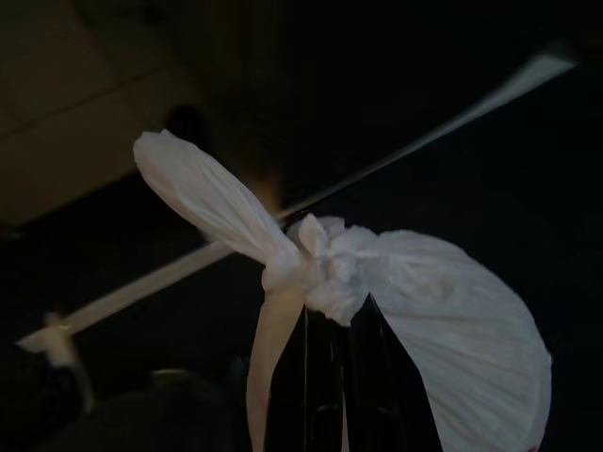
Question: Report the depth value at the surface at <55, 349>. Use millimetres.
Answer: That's 574 mm.

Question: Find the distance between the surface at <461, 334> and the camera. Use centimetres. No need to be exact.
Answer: 13 cm, roughly.

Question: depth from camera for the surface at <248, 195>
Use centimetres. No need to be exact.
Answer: About 11 cm from the camera.

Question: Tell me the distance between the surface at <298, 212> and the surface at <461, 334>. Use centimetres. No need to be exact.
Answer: 50 cm or so.

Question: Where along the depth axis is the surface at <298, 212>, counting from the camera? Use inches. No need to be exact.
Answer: It's roughly 24 in from the lens.

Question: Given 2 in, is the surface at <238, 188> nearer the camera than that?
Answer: No.

